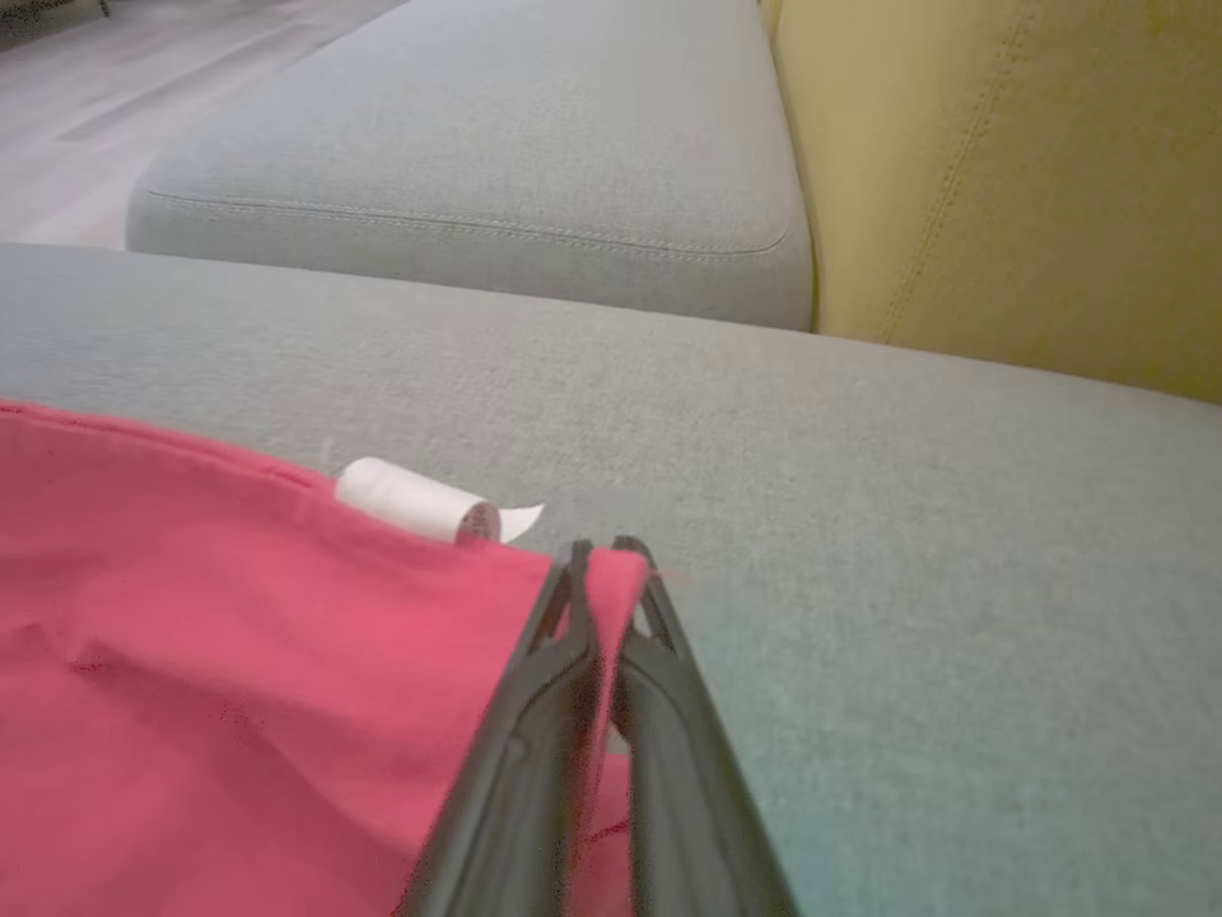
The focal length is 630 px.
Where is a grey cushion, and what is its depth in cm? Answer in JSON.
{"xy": [518, 144], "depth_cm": 48.2}
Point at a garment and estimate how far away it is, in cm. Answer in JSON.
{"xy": [144, 666], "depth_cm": 14.9}
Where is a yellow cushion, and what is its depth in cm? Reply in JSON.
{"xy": [1106, 173], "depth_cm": 31.1}
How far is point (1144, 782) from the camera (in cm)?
15.4
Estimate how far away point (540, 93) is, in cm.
54.3
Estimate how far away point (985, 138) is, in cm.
32.4
